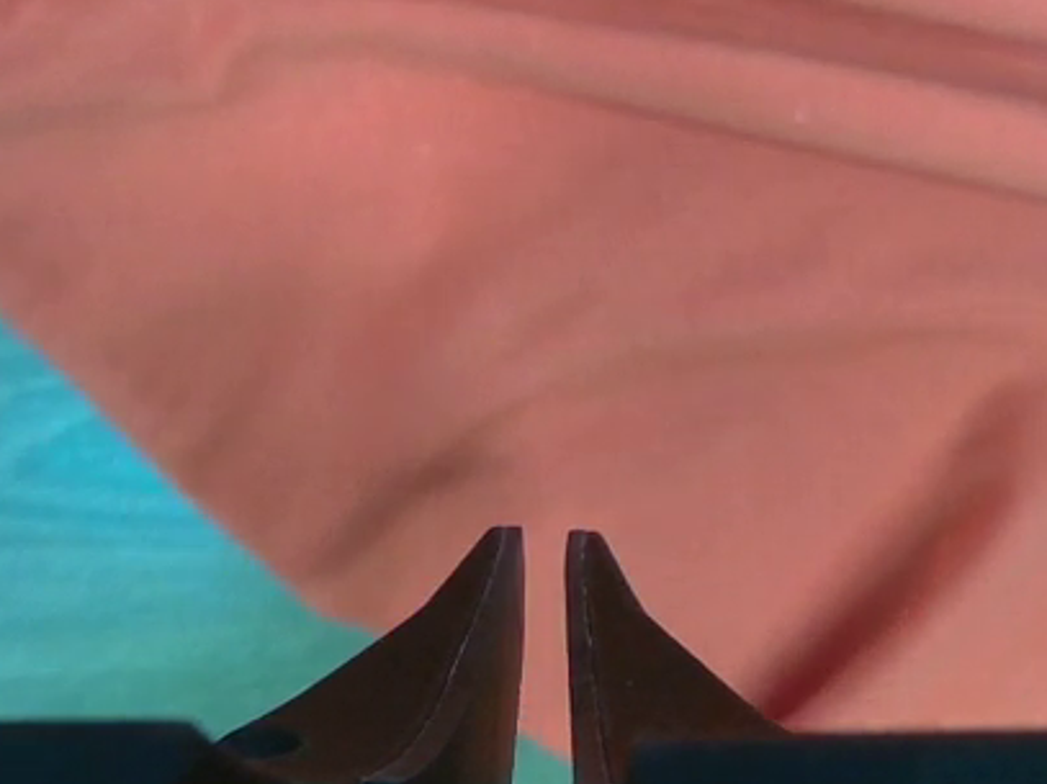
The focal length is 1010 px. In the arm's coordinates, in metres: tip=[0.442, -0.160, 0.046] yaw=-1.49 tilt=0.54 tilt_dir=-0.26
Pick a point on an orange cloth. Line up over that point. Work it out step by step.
Orange cloth: at (855, 204)
Spot straight below the gripper: (519, 479)
Offset right in the image ≈ 0.056 m
Offset up in the image ≈ 0.046 m
Image right, in the arm's axes = (cos(yaw), sin(yaw)) = (cos(-1.49), sin(-1.49)) = (0.081, -0.997)
Image up, in the arm's axes = (-sin(yaw), cos(yaw)) = (0.997, 0.081)
Move = offset right × image right + offset up × image up = 0.056 × (0.081, -0.997) + 0.046 × (0.997, 0.081) = (0.050, -0.052) m
New position = tip + move = (0.442, -0.160) + (0.050, -0.052) = (0.492, -0.212) m
Distance to move = √(0.050² + (-0.052)²) = 0.072 m
Lined up before the move (within 0.02 m)? 0.072 ≥ 0.02, so no
